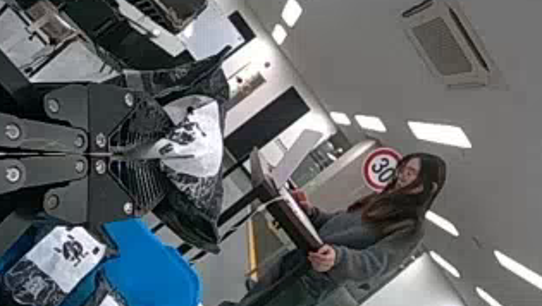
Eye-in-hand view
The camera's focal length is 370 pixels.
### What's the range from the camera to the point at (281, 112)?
7.223 meters

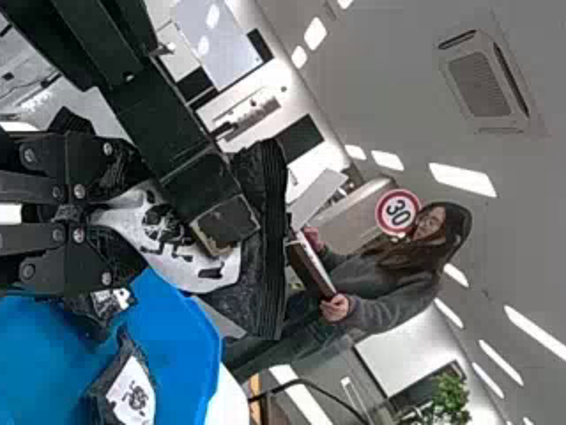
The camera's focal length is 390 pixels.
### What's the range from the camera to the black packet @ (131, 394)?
0.385 meters

